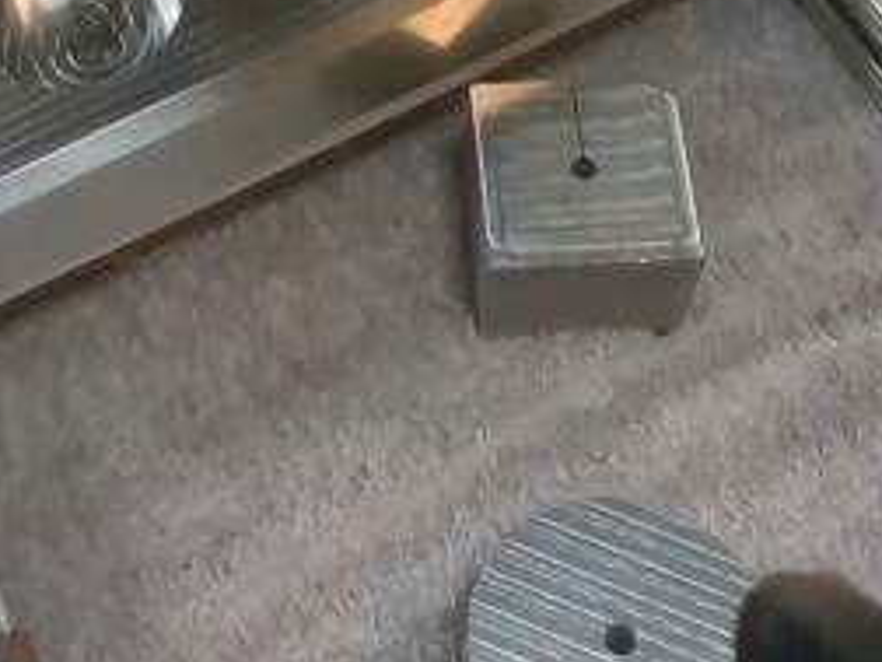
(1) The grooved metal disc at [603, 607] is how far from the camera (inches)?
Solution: 14.0
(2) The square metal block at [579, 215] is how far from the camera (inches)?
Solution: 15.4
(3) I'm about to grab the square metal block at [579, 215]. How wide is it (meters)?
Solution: 0.040
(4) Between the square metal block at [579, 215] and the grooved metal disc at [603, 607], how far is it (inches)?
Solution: 2.9
